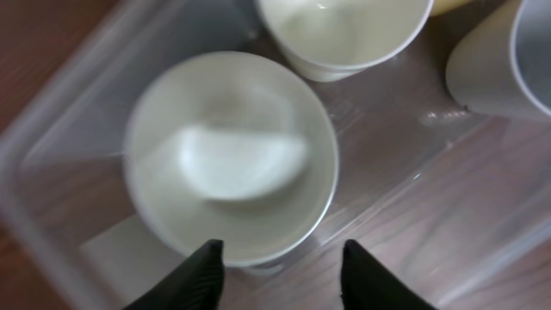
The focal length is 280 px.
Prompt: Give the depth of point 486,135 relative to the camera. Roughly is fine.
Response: approximately 21cm

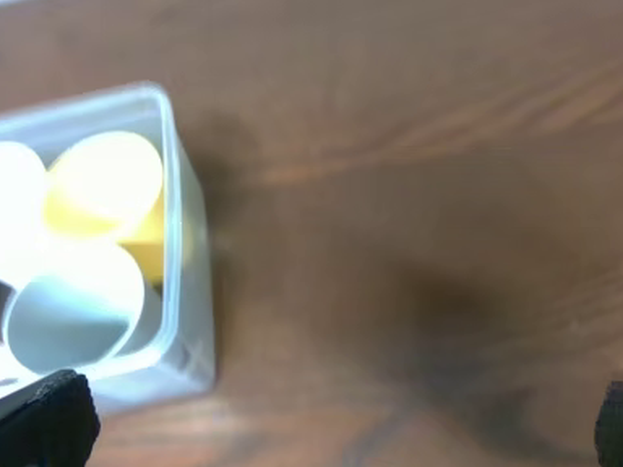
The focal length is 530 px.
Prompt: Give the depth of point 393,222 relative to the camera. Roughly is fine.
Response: approximately 37cm

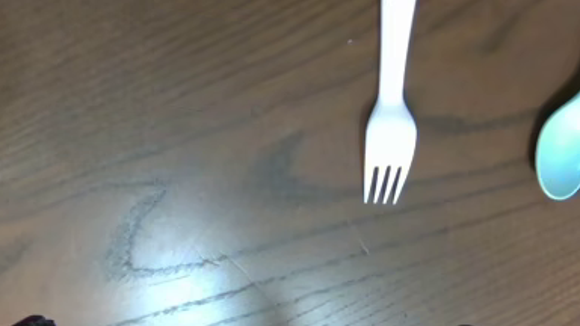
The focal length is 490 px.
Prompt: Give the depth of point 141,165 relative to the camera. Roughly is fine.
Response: approximately 25cm

